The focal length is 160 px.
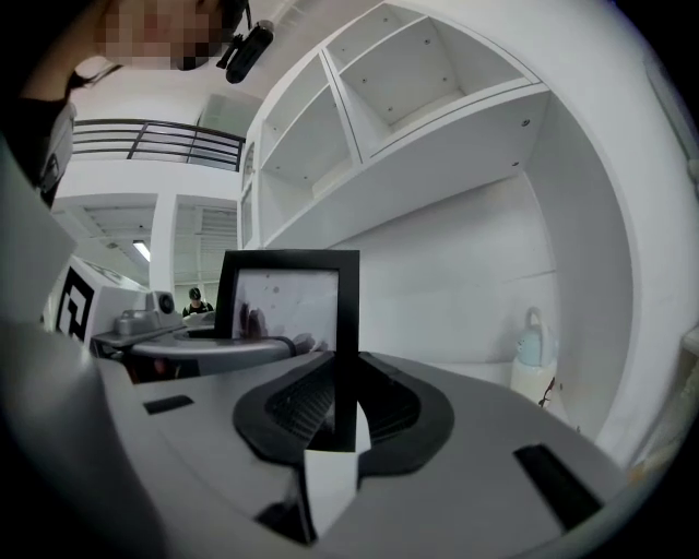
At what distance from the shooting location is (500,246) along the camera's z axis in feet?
0.96

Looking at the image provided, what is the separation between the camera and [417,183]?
279 millimetres

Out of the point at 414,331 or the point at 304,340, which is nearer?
the point at 304,340

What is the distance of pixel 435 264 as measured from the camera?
402 mm

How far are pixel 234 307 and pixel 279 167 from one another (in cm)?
61.2

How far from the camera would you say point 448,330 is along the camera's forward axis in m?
0.38

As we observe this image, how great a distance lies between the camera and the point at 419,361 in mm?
431

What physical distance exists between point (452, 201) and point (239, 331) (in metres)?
0.48

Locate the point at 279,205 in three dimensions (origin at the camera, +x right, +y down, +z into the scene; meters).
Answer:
(-0.256, -0.255, 0.549)

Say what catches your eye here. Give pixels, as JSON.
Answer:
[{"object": "bottle", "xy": [530, 351]}]

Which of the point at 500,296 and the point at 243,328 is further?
the point at 500,296

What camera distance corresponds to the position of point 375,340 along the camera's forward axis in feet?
1.77

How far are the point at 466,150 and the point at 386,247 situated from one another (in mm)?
334

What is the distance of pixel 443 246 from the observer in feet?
1.25

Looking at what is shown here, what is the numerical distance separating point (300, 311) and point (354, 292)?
4.4cm

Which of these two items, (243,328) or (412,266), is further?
(412,266)

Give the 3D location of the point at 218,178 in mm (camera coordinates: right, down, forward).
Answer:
(-1566, -1170, 1505)

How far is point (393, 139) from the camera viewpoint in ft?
0.61
